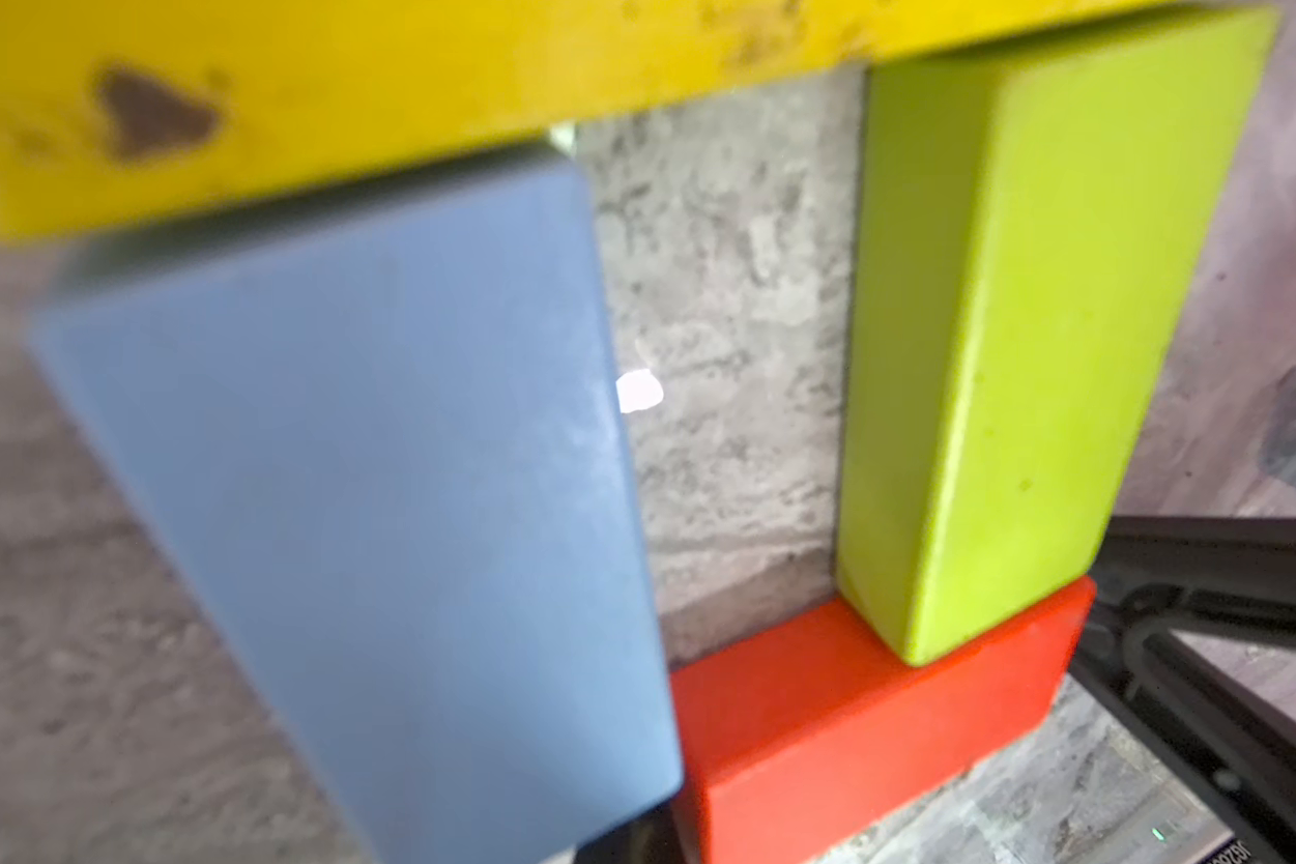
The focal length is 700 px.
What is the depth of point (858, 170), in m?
0.065
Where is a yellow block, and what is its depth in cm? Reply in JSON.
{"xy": [1047, 149], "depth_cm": 5.3}
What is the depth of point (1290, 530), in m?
0.096
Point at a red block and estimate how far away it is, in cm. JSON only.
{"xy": [819, 731], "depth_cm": 7.9}
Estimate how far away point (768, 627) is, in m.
0.092
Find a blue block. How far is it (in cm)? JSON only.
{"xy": [337, 369], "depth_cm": 3.8}
